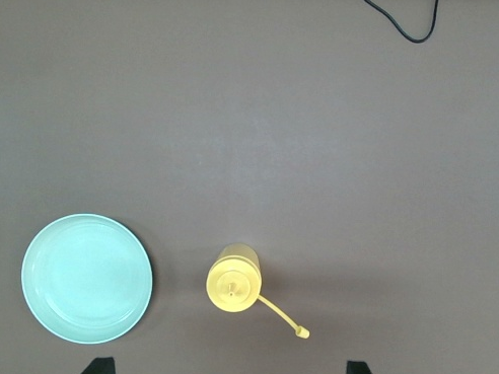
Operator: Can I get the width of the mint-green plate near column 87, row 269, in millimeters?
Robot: about 196mm
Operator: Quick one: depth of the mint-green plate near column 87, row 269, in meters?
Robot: about 0.602m
